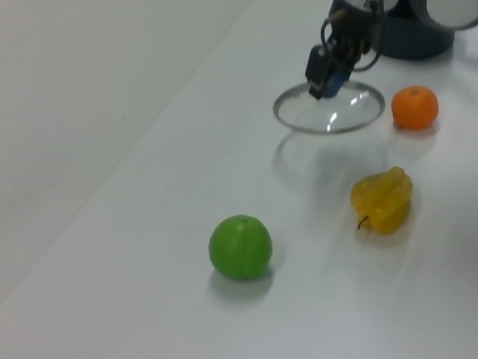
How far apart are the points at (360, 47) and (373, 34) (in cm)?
5.9
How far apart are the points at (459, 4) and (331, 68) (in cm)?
25.8
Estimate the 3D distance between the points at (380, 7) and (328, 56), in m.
0.10
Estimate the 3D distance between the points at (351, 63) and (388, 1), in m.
0.17
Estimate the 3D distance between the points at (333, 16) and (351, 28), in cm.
3.2
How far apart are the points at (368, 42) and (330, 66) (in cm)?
8.7
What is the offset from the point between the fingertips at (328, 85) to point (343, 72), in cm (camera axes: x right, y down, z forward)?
2.5, -2.1, 1.0
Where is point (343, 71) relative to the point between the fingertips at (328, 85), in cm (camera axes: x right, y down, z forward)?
2.4, -2.2, 0.9
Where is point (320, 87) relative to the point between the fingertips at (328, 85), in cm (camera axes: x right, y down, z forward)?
-1.6, 0.6, -4.3
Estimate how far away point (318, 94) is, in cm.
116.0
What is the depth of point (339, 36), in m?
1.08
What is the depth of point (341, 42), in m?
1.08
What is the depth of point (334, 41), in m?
1.09
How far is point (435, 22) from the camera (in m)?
0.93
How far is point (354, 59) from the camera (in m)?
1.18
